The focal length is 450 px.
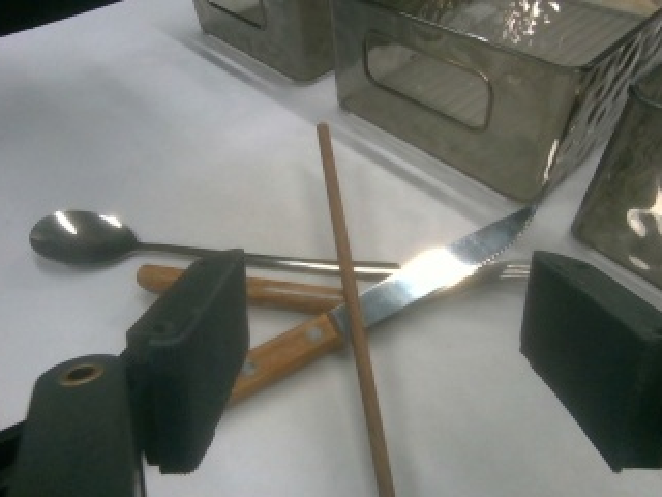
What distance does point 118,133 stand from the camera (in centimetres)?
30.4

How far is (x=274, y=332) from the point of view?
194 mm

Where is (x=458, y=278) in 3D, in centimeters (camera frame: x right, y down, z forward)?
(5.4, 1.3, 18.9)

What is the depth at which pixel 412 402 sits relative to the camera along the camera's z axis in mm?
170

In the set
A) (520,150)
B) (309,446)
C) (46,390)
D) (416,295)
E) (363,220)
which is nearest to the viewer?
(46,390)

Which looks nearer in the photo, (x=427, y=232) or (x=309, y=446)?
(x=309, y=446)

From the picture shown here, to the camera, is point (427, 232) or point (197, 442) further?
point (427, 232)

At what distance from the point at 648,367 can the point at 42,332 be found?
0.23 meters

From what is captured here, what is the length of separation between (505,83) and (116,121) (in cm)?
25.5

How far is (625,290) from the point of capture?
0.256 ft

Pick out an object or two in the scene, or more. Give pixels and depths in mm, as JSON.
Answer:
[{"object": "wooden-handled knife", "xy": [425, 280], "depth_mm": 187}]

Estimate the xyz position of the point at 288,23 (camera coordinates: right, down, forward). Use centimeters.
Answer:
(-2.8, -14.8, 29.6)

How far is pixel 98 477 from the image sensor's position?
4.8cm

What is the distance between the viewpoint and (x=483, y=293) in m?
0.20

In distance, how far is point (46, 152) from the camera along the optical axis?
296 millimetres

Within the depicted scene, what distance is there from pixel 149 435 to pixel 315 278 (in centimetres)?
14.6

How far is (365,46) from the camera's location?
0.25 meters

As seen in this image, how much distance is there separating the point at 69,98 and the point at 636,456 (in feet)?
1.28
